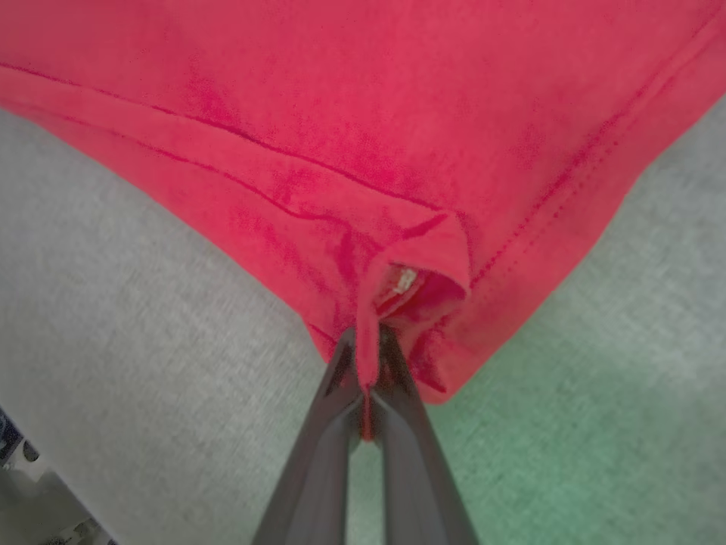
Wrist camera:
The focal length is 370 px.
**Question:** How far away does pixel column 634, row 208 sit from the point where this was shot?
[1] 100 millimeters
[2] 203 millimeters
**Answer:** 1

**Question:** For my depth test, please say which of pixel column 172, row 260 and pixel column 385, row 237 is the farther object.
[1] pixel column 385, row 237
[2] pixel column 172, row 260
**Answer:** 2

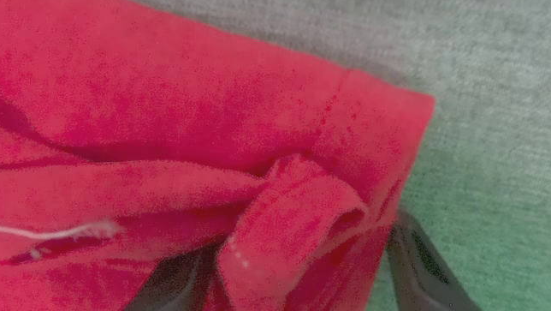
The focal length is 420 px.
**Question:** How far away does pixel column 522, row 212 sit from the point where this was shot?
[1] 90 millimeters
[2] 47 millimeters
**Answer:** 1

